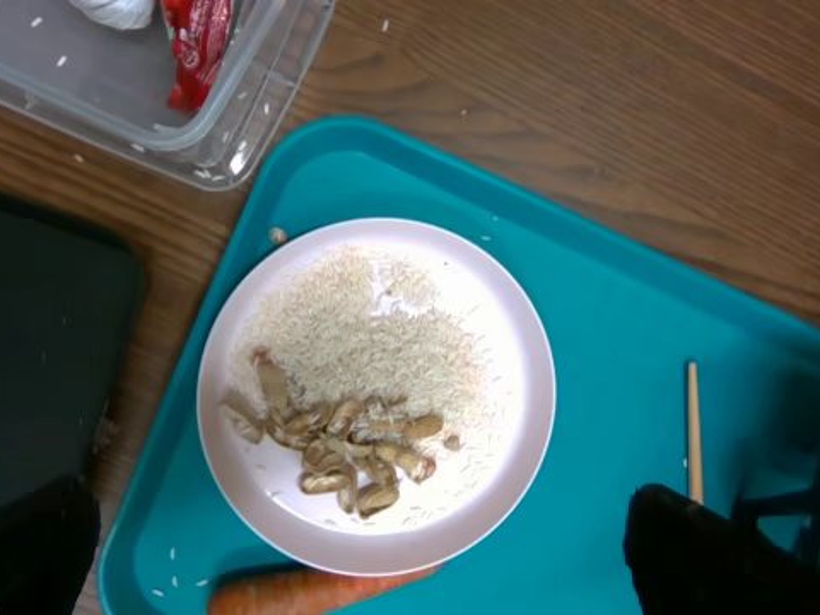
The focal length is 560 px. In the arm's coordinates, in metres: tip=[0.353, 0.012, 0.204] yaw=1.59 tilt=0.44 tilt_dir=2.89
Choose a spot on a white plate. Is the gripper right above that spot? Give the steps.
White plate: pixel (299, 521)
Spot straight below the gripper: (313, 362)
Gap right in the image ≈ -0.006 m
Gap up in the image ≈ -0.087 m
Image right, in the arm's axes = (cos(yaw), sin(yaw)) = (cos(1.59), sin(1.59)) = (-0.019, 1.000)
Image up, in the arm's axes = (-sin(yaw), cos(yaw)) = (-1.000, -0.019)
Move = gap right × image right + gap up × image up = -0.006 × (-0.019, 1.000) + (-0.087) × (-1.000, -0.019) = (0.087, -0.004) m
New position = tip + move = (0.353, 0.012) + (0.087, -0.004) = (0.440, 0.008) m
Distance to move = √(0.087² + (-0.004)²) = 0.087 m
Lined up (within 0.02 m)? 0.087 ≥ 0.02, so no
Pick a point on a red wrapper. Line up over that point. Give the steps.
Red wrapper: pixel (204, 48)
Spot straight below the gripper: (313, 362)
Gap right in the image ≈ -0.052 m
Gap up in the image ≈ 0.147 m
Image right, in the arm's axes = (cos(yaw), sin(yaw)) = (cos(1.59), sin(1.59)) = (-0.019, 1.000)
Image up, in the arm's axes = (-sin(yaw), cos(yaw)) = (-1.000, -0.019)
Move = gap right × image right + gap up × image up = -0.052 × (-0.019, 1.000) + 0.147 × (-1.000, -0.019) = (-0.146, -0.055) m
New position = tip + move = (0.353, 0.012) + (-0.146, -0.055) = (0.207, -0.043) m
Distance to move = √((-0.146)² + (-0.055)²) = 0.156 m
Lined up before the move (within 0.02 m)? 0.156 ≥ 0.02, so no
